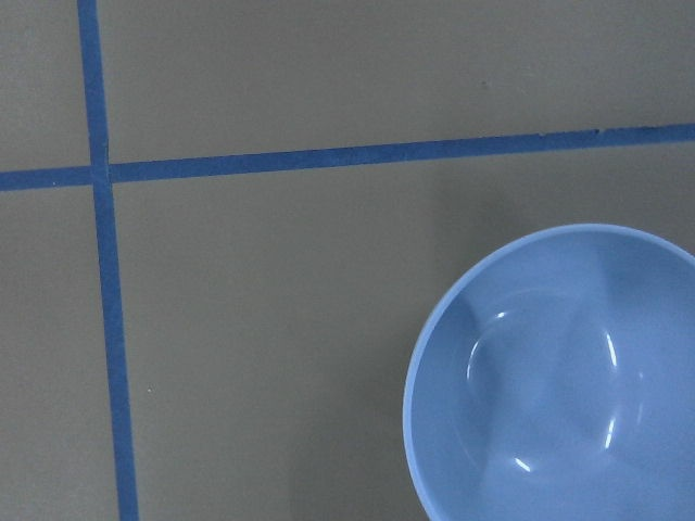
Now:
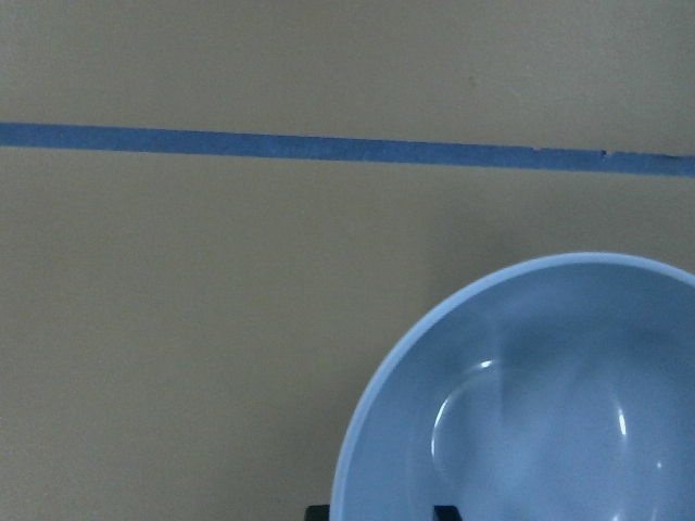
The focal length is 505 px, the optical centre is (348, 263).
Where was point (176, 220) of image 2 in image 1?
[264, 225]
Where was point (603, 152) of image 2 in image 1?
[596, 131]
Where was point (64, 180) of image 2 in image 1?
[176, 203]
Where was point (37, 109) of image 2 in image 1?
[147, 150]
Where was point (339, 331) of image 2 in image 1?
[399, 296]
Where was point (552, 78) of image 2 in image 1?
[549, 75]
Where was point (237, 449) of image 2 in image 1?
[331, 394]
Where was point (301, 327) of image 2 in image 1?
[369, 296]
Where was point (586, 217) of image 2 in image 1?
[587, 185]
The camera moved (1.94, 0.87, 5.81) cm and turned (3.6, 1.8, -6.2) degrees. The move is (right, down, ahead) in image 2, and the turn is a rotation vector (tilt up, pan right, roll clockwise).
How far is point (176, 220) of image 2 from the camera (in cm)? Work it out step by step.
Same point in image 1: (264, 225)
Lens distortion: small
With the camera's turn undone = (264, 225) rotated by (-3.6, -1.8, 6.2) degrees = (251, 247)
Disparity in x = 251 − 176 = 75 px
Pixels from centre = 251 − 348 = -97 px
Depth = (focal length × move right − pixels from centre × move ahead) / disparity = (505 × 1.94 − (-97) × 5.81) / 75 = (979.7 − (-563.57)) / 75 = 1543.27 / 75 = 20.6 cm
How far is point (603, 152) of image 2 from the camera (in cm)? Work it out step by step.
Same point in image 1: (596, 131)
Lens distortion: small
With the camera's turn undone = (596, 131) rotated by (-3.6, -1.8, 6.2) degrees = (584, 192)
Disparity in y = 192 − 152 = 40 px
Pixels from centre = 192 − 263 = -71 px
Depth = (focal length × move down − pixels from centre × move ahead) / disparity = (505 × 0.87 − (-71) × 5.81) / 40 = (439.35 − (-412.51)) / 40 = 851.86 / 40 = 21.3 cm
